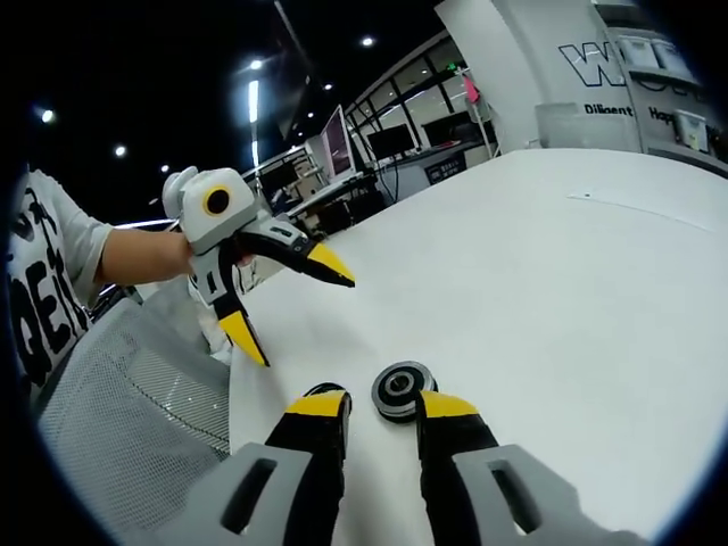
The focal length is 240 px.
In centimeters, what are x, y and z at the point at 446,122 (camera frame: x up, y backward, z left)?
(183.9, -230.7, -83.6)

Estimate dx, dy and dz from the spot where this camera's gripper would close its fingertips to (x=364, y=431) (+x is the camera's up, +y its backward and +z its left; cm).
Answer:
(-4.1, -1.4, 1.1)

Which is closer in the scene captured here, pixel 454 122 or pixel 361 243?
pixel 361 243

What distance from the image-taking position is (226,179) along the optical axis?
0.173 m

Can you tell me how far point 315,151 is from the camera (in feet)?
13.743

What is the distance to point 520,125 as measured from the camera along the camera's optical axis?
4.918 ft

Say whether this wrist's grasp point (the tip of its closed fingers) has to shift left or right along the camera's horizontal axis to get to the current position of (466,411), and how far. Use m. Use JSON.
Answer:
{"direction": "right", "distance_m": 0.031}

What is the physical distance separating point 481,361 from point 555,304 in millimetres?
82

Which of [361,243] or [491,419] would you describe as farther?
[361,243]

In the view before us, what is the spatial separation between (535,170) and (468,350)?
582 mm

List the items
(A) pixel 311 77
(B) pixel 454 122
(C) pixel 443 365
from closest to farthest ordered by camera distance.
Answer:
1. (C) pixel 443 365
2. (A) pixel 311 77
3. (B) pixel 454 122

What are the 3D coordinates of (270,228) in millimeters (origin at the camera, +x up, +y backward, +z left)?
(51, -221, 105)

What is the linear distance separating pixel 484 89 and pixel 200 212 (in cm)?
240.5

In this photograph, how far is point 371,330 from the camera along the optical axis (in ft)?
0.769

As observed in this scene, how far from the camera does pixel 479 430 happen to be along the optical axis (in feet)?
0.218

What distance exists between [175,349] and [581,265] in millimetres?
476

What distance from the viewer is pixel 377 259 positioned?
0.377 m

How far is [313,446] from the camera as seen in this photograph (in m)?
0.066

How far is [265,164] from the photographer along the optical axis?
3.912 meters

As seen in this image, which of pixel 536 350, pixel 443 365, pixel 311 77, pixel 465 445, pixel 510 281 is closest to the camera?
pixel 465 445

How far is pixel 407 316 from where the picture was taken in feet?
0.752

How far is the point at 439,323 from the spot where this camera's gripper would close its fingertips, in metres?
0.097

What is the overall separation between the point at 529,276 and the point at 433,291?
3.97 inches

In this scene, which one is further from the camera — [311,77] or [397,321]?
[311,77]

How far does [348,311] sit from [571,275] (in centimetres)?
24.5

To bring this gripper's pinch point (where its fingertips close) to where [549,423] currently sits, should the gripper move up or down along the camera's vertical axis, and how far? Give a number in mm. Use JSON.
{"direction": "down", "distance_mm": 19}

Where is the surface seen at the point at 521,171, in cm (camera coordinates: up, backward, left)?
(28.7, -50.8, -38.8)
